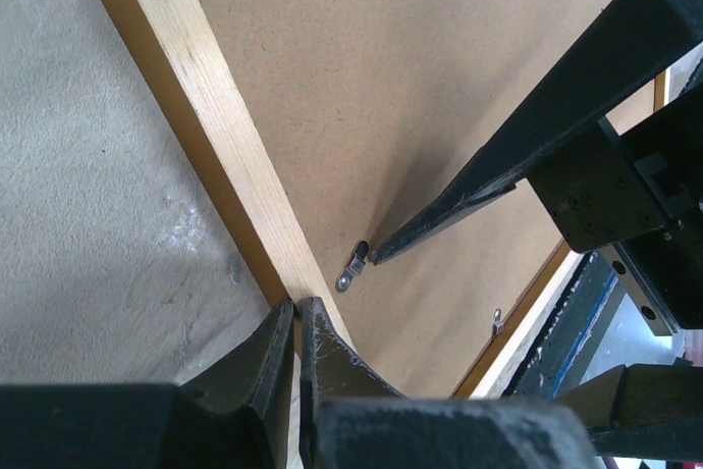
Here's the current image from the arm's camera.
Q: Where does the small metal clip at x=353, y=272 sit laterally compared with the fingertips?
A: 0.8 inches to the right
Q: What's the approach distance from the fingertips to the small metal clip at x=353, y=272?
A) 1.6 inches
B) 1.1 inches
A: B
